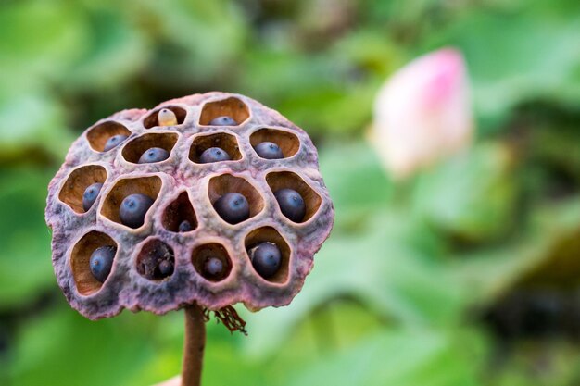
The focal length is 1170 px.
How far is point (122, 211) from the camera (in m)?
0.41
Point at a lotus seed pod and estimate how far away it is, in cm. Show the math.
Pixel: (187, 209)
Edges: (54, 231), (323, 184)
Apparent size = √((323 − 54)² + (231 − 184)²) = 273 px
True size ≈ 9.8 cm
Depth = focal length × true size ÷ apparent size = 1170 × 9.8 ÷ 273 = 42.0 cm
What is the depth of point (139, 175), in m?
0.42
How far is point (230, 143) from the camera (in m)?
0.43
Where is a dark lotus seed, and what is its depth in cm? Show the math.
Pixel: (102, 262)
Edges: (97, 280), (107, 245)
Apparent size = √((107 − 97)² + (280 − 245)²) = 36 px
True size ≈ 1.3 cm
Depth = focal length × true size ÷ apparent size = 1170 × 1.3 ÷ 36 = 42.2 cm
